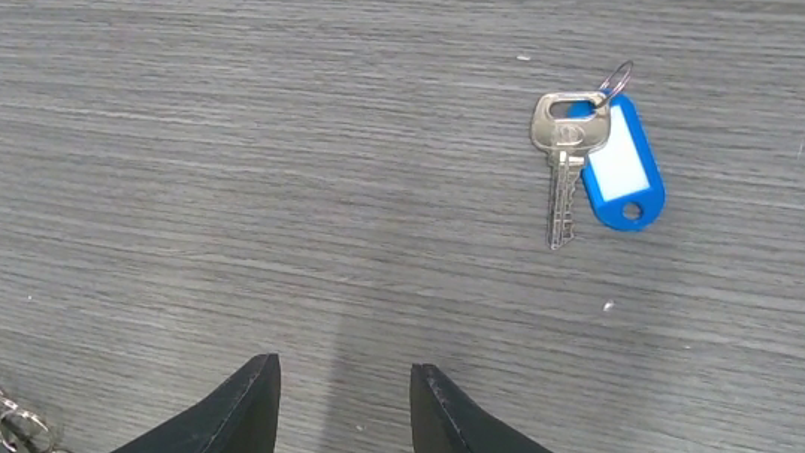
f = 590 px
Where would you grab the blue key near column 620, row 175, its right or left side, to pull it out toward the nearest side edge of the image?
Right
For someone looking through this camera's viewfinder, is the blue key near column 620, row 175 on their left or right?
Right
